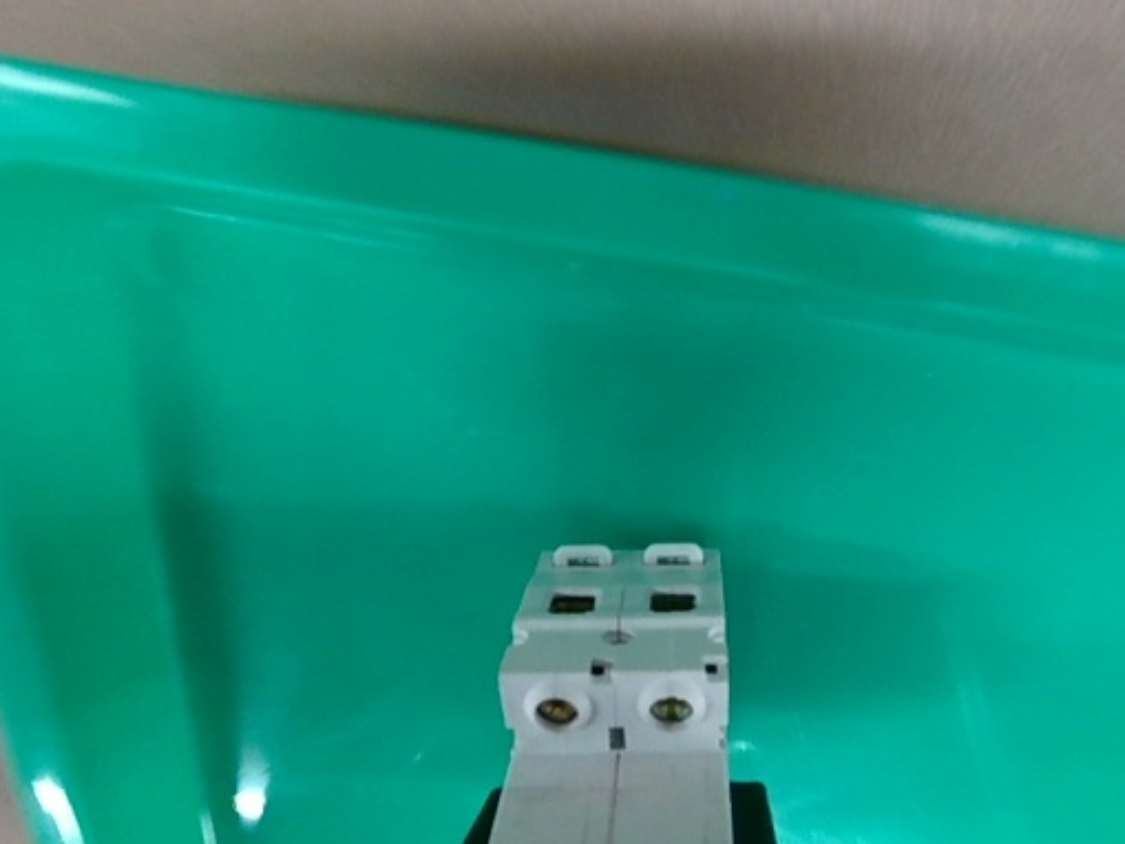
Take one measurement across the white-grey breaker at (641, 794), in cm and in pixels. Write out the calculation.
Actual size: about 3.5 cm
Edge pixels: (502, 794), (728, 794)
Size in pixels = 728 - 502 = 226 px
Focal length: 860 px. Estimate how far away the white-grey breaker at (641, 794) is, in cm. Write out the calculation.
Distance = focal length * actual size / size in pixels = 860 * 3.5 / 226 = 13.3 cm
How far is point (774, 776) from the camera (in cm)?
21.2
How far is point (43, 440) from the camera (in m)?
0.165
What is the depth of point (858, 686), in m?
0.197
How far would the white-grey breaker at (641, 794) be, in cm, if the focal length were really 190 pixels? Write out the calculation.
Distance = focal length * actual size / size in pixels = 190 * 3.5 / 226 = 2.9 cm
